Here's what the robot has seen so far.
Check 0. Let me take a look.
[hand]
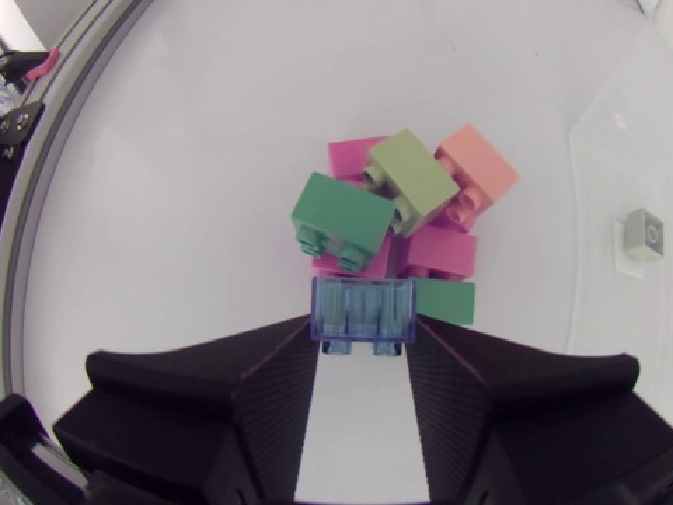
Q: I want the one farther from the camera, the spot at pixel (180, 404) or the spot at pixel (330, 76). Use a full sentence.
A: Of the spot at pixel (180, 404) and the spot at pixel (330, 76), the more remote from the camera is the spot at pixel (330, 76).
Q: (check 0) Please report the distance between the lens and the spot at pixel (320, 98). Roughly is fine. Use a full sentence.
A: Along the camera's viewing axis, the spot at pixel (320, 98) is 19 cm out.
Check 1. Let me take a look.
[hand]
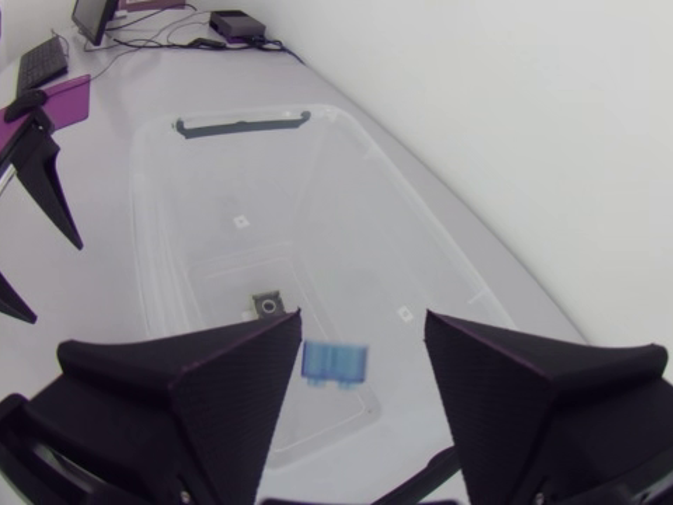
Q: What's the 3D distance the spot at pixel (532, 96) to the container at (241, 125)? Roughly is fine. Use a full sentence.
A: Going straight from the spot at pixel (532, 96) to the container at (241, 125) covers 43 cm.
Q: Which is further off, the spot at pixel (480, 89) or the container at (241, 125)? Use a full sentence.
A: Between the container at (241, 125) and the spot at pixel (480, 89), the one that lies farther from the camera is the spot at pixel (480, 89).
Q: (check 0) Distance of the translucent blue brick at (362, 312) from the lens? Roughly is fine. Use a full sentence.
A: Relative to the camera, the translucent blue brick at (362, 312) sits at a depth of 9 cm.
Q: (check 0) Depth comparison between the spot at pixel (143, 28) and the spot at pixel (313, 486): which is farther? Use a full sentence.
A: Out of the spot at pixel (143, 28) and the spot at pixel (313, 486), the one further from the camera is the spot at pixel (143, 28).
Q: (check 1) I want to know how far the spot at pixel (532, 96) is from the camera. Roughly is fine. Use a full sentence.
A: The spot at pixel (532, 96) has a depth from the camera of 38 cm.
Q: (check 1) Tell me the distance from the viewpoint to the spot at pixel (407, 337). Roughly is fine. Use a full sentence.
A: The depth of the spot at pixel (407, 337) is 35 cm.
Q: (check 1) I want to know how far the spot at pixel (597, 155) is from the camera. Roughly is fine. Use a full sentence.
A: The spot at pixel (597, 155) has a depth from the camera of 34 cm.
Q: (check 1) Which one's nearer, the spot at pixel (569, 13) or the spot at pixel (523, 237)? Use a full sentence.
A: For the spot at pixel (569, 13) versus the spot at pixel (523, 237), closer to the camera is the spot at pixel (569, 13).
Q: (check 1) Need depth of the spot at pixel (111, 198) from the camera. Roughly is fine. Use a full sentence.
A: From the lens, the spot at pixel (111, 198) is about 35 cm away.
